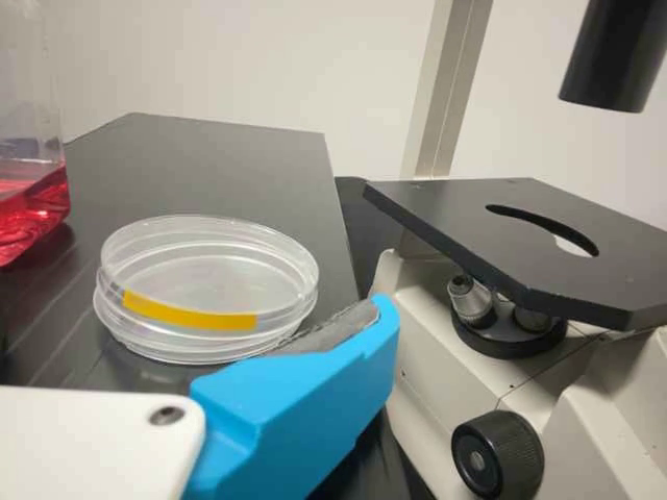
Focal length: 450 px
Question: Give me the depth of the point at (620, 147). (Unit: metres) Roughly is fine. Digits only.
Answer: 1.06

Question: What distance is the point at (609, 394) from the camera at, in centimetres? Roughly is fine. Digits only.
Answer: 25

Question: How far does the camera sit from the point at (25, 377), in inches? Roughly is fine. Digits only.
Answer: 6

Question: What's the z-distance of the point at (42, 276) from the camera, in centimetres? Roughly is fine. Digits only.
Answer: 22

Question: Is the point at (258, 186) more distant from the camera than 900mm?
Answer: No.

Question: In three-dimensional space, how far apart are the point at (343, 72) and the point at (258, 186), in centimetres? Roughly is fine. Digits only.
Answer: 70

